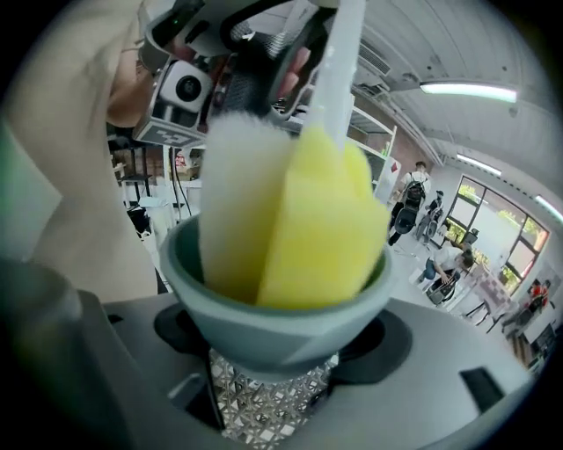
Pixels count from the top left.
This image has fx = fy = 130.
Pixel column 386, row 153 lies at roughly 1.62 meters from the camera.
Of the two, pixel column 384, row 168 and pixel column 196, row 182, the one nearest the camera is pixel column 196, row 182.
From the lens, pixel column 390, row 177 is about 1.91 meters away.
Looking through the camera, pixel column 402, row 244 is about 2.38 meters away.
The distance between the lens and pixel column 388, row 189 is 2.04 meters.
In camera coordinates, pixel column 391, row 177 has a depth of 1.92 meters.
